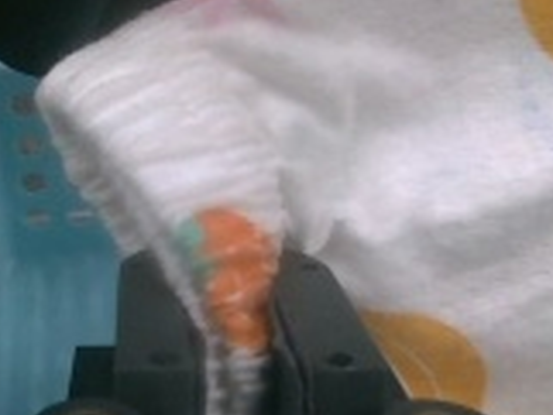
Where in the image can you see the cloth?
(x=520, y=180)
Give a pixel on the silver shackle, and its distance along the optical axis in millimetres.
I can't see the silver shackle here.
